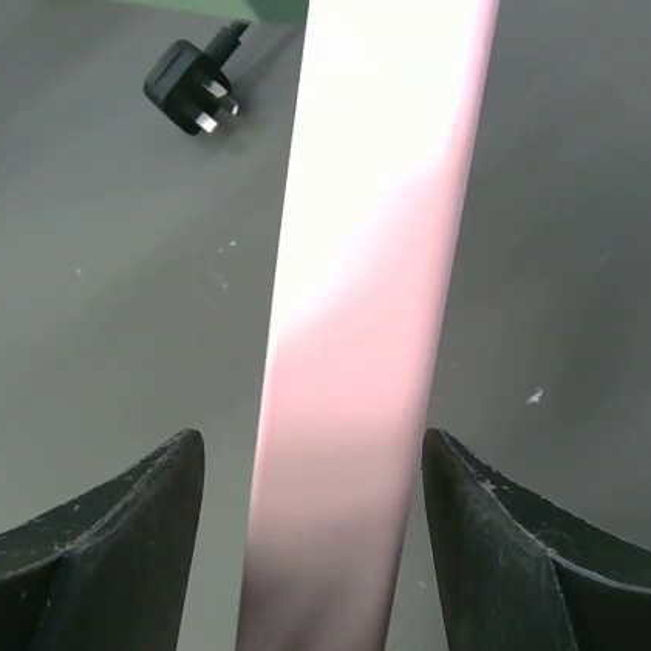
- Say the black plug is blown rightward. Does it drift toward the middle or the edge of the image?
Options: the edge | the middle
- the middle
- Gust hitting the black plug on its centre-facing side: would it move right or left in the photo?
Options: right | left
- left
- If both were the same real size, which would look smaller in the photo: the pink strip or the black plug?
Options: the black plug | the pink strip
- the black plug
